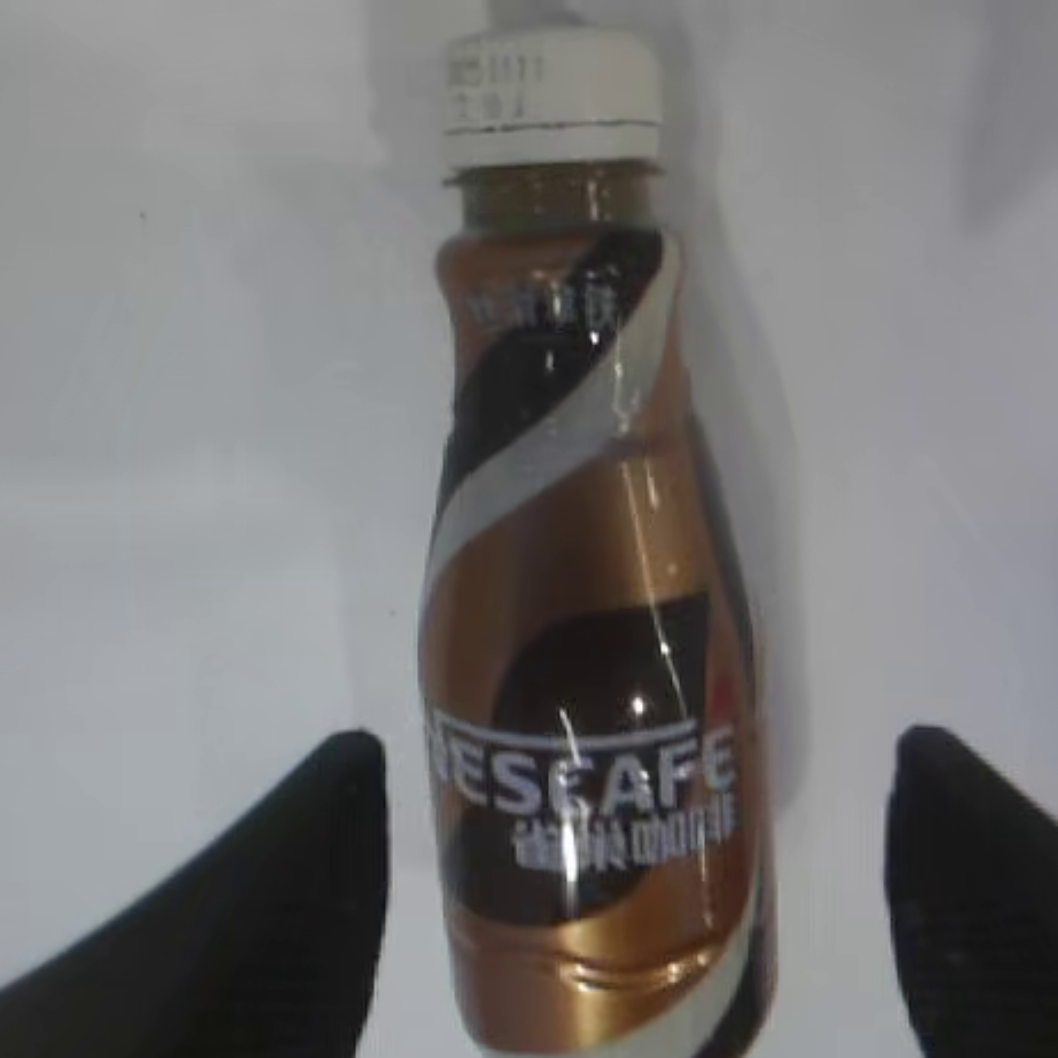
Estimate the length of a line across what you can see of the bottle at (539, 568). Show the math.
True size ≈ 4.7 cm
Opposite edges: (426, 580), (732, 548)
Size in the image = √((732 - 426)² + (580 - 548)²) = 308 px
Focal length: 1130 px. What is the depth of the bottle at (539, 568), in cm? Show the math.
Depth = focal length × true size / size in the image = 1130 × 4.7 / 308 = 17.2 cm
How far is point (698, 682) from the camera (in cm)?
16.6
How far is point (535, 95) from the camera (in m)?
0.152
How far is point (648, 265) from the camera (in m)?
0.159
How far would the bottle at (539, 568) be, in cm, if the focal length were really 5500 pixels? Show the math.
Depth = focal length × true size / size in the image = 5500 × 4.7 / 308 = 83.9 cm
